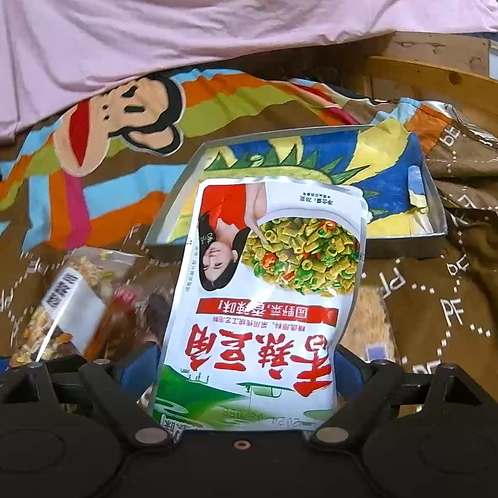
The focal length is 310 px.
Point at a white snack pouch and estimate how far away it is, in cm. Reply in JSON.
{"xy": [268, 284], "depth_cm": 12.7}
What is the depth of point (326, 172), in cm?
42.1
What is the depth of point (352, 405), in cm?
6.7
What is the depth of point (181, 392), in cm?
11.6
